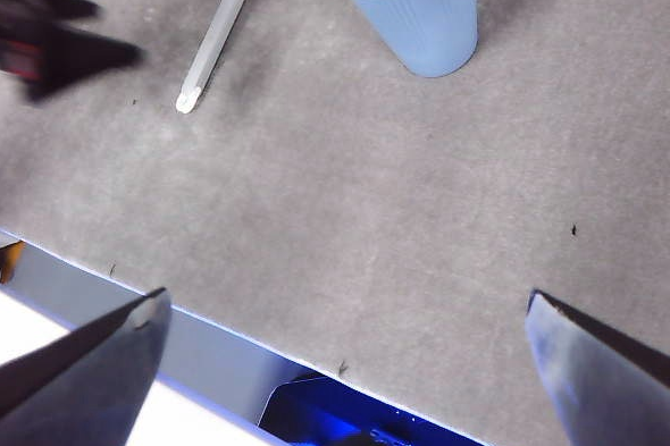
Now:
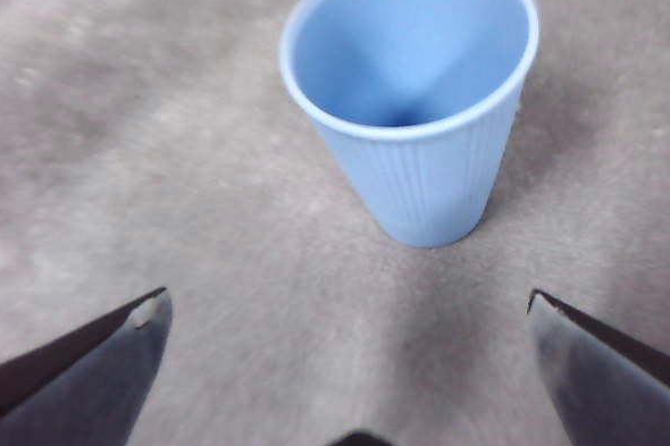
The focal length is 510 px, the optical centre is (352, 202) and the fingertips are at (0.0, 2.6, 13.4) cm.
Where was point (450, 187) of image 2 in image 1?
[437, 22]
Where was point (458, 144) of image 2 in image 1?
out of view
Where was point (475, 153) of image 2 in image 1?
out of view
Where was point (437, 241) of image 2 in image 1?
[445, 70]
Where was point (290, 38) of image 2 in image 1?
out of view
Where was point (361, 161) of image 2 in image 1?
[379, 13]
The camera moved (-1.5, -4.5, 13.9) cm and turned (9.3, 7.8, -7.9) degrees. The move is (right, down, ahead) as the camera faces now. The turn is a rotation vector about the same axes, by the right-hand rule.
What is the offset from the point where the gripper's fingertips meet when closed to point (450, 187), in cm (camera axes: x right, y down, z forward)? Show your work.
In image 1: (437, 22)
Lens distortion: small
Corrected for the turn = (437, 22) rotated by (-9.3, -7.8, 7.9) degrees = (382, 120)
Shift in x = 382 − 450 = -68 px
Pixels from centre = 382 − 352 = 30 px
Depth = (focal length × move right − pixels from centre × move ahead) ÷ shift = (510 × (-1.5) − 30 × 13.9) ÷ (-68) = (-765 − 417) ÷ (-68) = -1182 ÷ (-68) = 17.4 cm
Right of the camera = (x − centre x) × depth ÷ focal length = (450 − 352) × 17.4 ÷ 510 = 3.3 cm
Down from the camera = (y − centre y) × depth ÷ focal length = (187 − 202) × 17.4 ÷ 510 = -0.5 cm
From the fingertips = (right, down, depth) − fingertips = (3.3, -0.5, 17.4) − (0.0, 2.6, 13.4) = (3.3, -3.1, 4.0) cm
Would the fingertips close on that exact spot? no
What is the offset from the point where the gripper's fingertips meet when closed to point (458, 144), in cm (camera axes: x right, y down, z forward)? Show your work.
In image 1: out of view, so can't triangulate
Depth ≈ 14.9 cm
Right of the camera = (x − centre x) × depth ÷ focal length = (458 − 352) × 14.9 ÷ 510 = 3.1 cm
Down from the camera = (y − centre y) × depth ÷ focal length = (144 − 202) × 14.9 ÷ 510 = -1.7 cm
From the fingertips = (right, down, depth) − fingertips = (3.1, -1.7, 14.9) − (0.0, 2.6, 13.4) = (3.1, -4.3, 1.5) cm
Would the fingertips close on that exact spot? no
